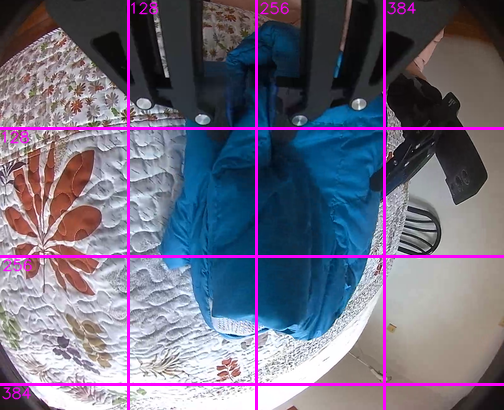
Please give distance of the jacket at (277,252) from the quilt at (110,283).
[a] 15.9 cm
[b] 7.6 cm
a
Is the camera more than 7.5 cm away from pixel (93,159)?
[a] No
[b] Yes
b
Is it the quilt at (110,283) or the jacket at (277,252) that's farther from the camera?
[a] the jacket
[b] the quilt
b
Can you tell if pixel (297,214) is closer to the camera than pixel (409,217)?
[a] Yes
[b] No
a
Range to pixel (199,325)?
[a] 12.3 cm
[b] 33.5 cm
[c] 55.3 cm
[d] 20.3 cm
d
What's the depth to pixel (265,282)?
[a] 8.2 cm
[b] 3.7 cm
a
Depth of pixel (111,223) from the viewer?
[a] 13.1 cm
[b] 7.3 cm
a
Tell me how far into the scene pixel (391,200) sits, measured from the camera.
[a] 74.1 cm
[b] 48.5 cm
b
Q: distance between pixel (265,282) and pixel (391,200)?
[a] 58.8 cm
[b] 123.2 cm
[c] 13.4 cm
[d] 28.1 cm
a
